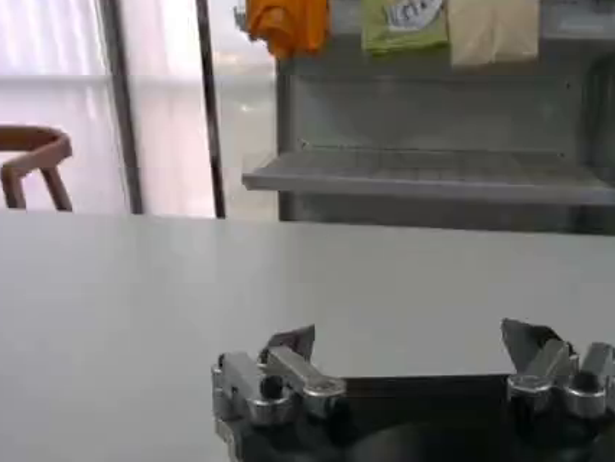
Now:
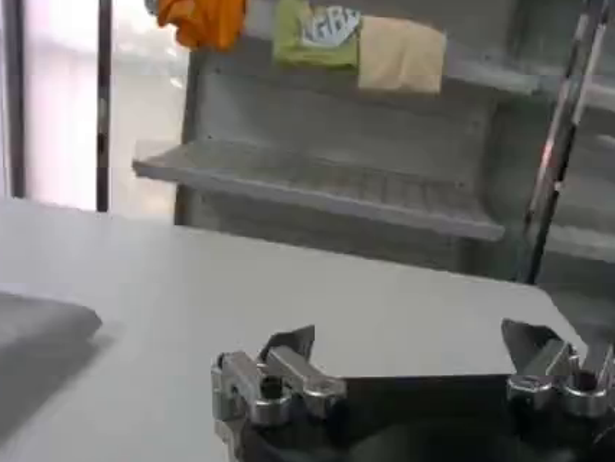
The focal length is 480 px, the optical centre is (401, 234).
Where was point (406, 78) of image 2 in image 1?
[500, 47]
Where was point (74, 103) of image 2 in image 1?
[177, 132]
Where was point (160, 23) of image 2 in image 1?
[252, 38]
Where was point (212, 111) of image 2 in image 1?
[304, 118]
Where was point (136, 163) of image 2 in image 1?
[245, 177]
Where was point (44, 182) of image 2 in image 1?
[160, 210]
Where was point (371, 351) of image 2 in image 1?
[557, 325]
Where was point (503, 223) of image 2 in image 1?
out of view
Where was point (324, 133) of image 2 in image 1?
[414, 122]
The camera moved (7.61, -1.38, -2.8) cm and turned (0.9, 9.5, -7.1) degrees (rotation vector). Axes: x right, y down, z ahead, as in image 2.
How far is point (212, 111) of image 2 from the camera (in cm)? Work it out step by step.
Match in image 1: (304, 118)
Lens distortion: small
Without the rotation = (304, 118) rotated by (-0.9, -9.5, 7.1) degrees = (234, 104)
Shift in x = 234 - 212 = 22 px
Pixels from centre = 234 - 401 = -167 px
Depth = (focal length * move right - pixels from centre * move ahead) / shift = (480 * 7.61 - (-167) * (-2.8)) / 22 = (3652.8 - 467.6) / 22 = 3185.2 / 22 = 144.8 cm
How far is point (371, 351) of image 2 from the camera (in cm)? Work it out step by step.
Match in image 1: (557, 325)
Lens distortion: small
Without the rotation = (557, 325) rotated by (-0.9, -9.5, 7.1) degrees = (461, 343)
Shift in x = 461 - 371 = 90 px
Pixels from centre = 461 - 401 = 60 px
Depth = (focal length * move right - pixels from centre * move ahead) / shift = (480 * 7.61 - 60 * (-2.8)) / 90 = (3652.8 - (-168)) / 90 = 3820.8 / 90 = 42.5 cm
